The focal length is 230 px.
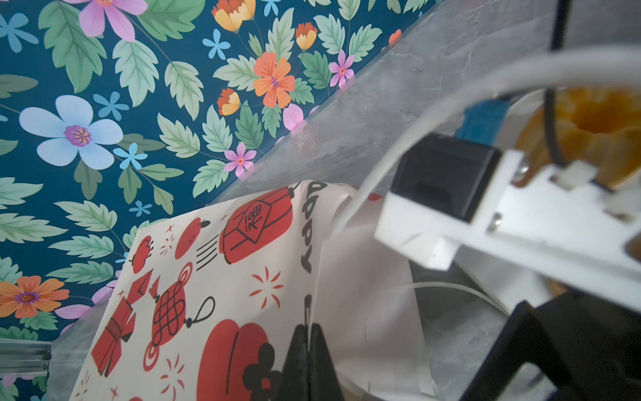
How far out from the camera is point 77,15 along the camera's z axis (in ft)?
0.752

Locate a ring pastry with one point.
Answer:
(600, 127)

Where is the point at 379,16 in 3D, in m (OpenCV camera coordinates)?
(0.104, -0.307, 0.426)

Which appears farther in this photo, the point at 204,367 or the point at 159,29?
the point at 159,29

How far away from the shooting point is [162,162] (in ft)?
1.136

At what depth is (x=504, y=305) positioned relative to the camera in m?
0.204

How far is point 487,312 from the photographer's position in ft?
0.684

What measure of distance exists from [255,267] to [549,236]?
128 mm

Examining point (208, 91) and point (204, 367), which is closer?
point (204, 367)

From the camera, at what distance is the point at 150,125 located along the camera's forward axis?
313 millimetres

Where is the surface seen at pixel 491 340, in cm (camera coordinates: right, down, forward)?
(14.3, 11.0, 19.9)

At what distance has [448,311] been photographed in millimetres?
218

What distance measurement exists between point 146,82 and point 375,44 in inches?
15.30

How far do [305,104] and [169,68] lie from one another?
21.5 centimetres

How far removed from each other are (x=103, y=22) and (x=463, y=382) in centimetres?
47.5

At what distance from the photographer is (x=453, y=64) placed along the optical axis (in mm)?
364

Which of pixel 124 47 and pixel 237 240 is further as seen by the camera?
pixel 124 47

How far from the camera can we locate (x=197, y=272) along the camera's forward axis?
6.36 inches
